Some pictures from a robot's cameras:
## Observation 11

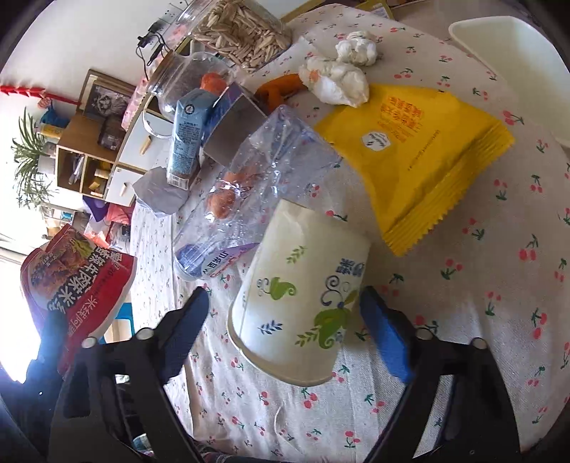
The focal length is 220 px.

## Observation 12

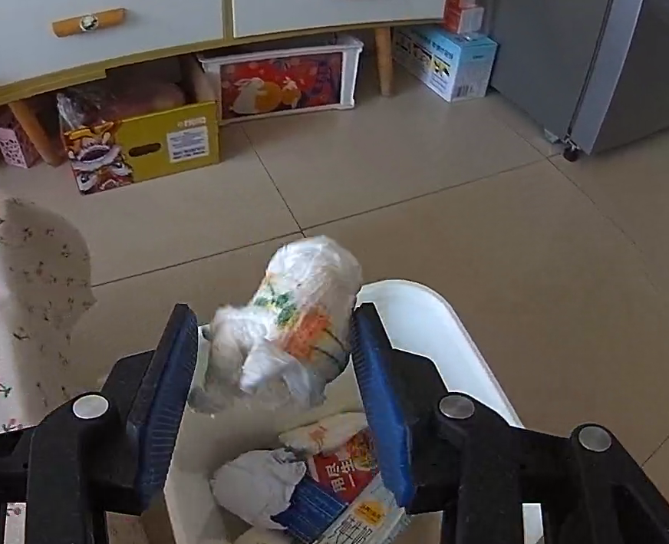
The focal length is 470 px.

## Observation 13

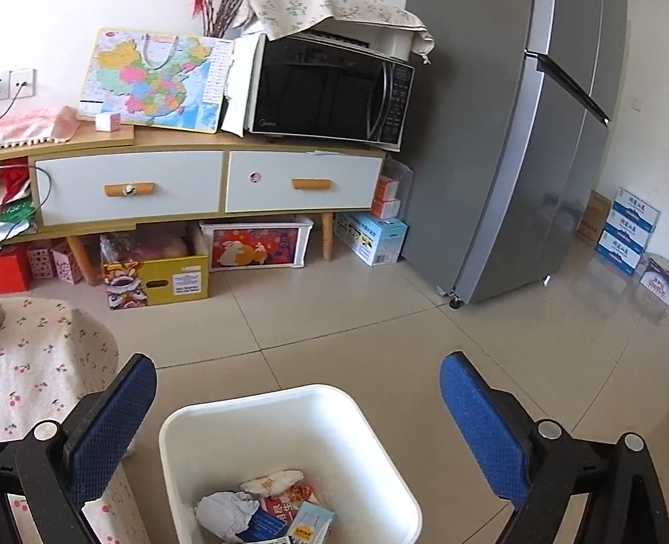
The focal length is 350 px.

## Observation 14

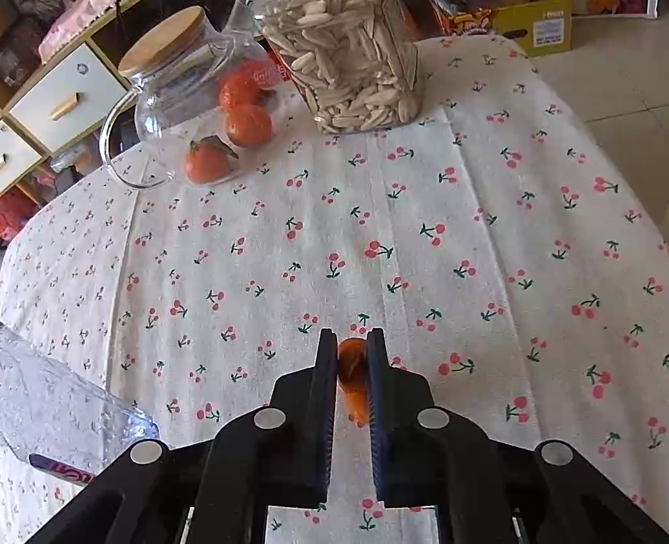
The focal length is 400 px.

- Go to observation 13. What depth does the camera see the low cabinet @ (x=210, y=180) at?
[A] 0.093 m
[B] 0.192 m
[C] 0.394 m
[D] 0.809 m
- [D]
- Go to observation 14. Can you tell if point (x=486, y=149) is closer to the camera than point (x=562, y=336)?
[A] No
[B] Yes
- [A]
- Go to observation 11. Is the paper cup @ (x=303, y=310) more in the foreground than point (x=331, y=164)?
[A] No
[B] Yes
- [B]
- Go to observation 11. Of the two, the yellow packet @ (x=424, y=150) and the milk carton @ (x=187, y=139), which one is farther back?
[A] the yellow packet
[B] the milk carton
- [B]
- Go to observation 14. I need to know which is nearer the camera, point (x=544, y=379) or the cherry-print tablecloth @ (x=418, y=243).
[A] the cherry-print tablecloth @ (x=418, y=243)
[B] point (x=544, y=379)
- [B]
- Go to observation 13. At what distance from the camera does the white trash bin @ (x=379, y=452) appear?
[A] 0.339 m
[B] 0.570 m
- [A]
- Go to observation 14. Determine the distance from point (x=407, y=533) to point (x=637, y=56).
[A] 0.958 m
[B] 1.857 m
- [A]
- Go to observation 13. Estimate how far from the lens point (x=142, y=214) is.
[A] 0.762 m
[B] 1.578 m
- [A]
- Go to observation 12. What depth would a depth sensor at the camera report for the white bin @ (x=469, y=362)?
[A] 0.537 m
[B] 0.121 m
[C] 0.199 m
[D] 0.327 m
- [D]
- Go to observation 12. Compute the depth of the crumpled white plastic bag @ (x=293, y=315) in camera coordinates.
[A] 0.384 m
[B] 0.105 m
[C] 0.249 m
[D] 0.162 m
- [B]
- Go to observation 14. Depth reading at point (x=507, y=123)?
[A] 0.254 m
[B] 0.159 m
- [A]
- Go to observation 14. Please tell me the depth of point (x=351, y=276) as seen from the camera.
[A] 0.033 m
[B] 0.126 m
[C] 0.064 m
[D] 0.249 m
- [D]
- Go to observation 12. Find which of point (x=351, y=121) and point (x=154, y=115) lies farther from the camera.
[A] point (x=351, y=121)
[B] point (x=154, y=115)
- [A]
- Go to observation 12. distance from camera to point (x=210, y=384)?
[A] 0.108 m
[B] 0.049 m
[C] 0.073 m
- [A]
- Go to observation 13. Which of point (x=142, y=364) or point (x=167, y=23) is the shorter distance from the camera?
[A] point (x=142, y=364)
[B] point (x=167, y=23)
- [A]
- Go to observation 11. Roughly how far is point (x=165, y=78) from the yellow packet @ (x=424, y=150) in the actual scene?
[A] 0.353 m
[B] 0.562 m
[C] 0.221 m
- [A]
